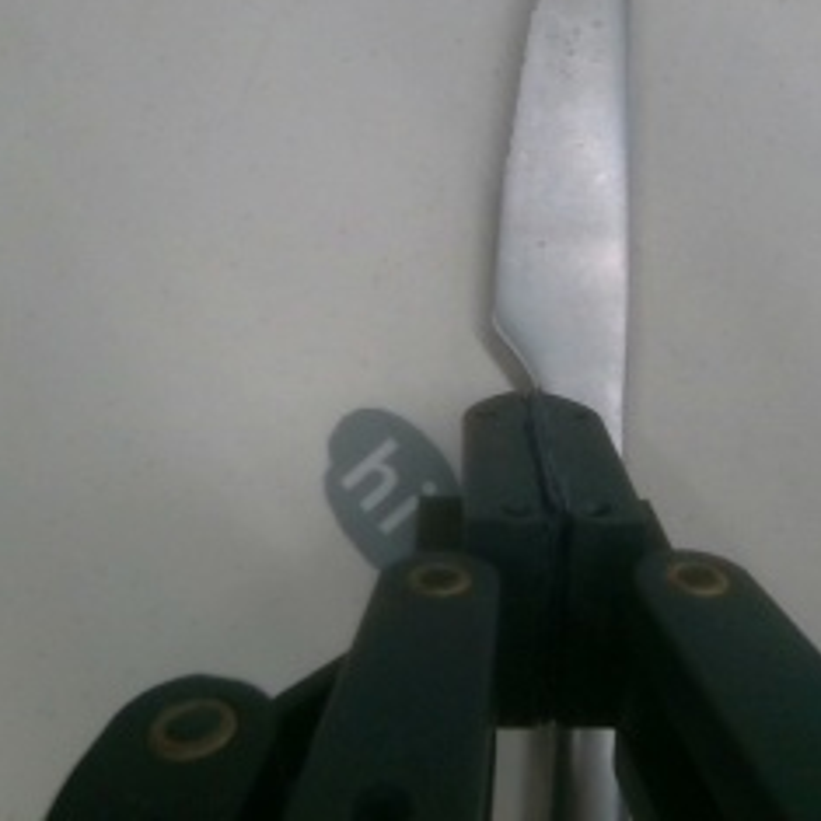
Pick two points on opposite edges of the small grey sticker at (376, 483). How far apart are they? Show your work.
True size ≈ 1.8 cm
Endpoints: (339, 521), (425, 435)
Size in pixels = √((425 − 339)² + (521 − 435)²) = 122 px
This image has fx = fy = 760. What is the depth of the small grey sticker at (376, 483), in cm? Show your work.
Distance from the camera = focal length × true size ÷ size in pixels = 760 × 1.8 ÷ 122 = 11.2 cm
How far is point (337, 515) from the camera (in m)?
0.114
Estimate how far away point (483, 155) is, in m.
0.122
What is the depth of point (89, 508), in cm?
11.1
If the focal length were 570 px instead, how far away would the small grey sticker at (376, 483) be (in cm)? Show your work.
Distance from the camera = focal length × true size ÷ size in pixels = 570 × 1.8 ÷ 122 = 8.4 cm
